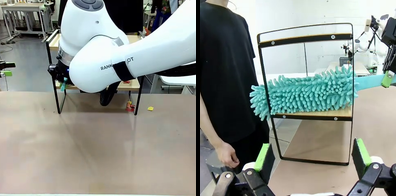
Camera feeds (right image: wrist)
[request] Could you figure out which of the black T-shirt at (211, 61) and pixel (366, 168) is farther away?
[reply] the black T-shirt at (211, 61)
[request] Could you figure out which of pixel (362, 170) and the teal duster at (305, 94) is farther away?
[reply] the teal duster at (305, 94)
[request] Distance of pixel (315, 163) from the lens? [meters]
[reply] around 0.398 meters
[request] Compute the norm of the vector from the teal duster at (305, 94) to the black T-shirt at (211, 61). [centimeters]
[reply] around 35.9 centimeters
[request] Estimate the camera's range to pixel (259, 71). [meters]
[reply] around 1.992 meters
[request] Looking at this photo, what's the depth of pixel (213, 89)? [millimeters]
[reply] around 468 millimeters
